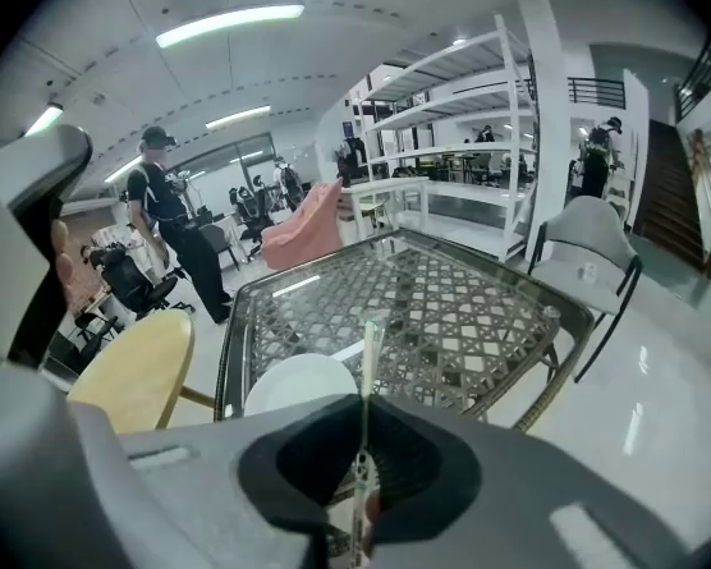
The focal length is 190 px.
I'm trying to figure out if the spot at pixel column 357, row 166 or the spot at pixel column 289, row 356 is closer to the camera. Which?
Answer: spot at pixel column 289, row 356
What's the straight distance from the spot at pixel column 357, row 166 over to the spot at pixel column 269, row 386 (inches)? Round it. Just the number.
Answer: 228
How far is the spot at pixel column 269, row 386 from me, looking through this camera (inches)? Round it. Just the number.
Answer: 10
